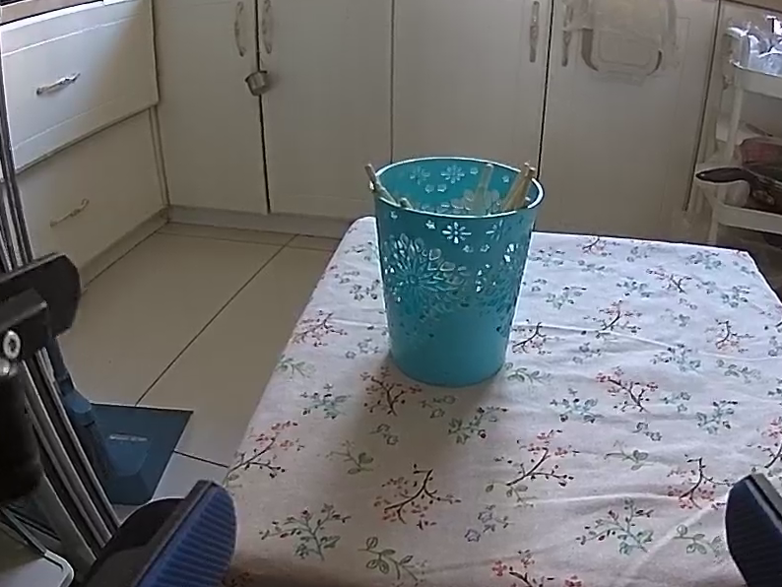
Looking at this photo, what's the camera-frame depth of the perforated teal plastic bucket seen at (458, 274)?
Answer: 433 mm.
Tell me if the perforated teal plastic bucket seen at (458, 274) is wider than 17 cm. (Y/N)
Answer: N
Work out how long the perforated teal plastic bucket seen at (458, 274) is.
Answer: I make the perforated teal plastic bucket seen at (458, 274) about 195 mm.
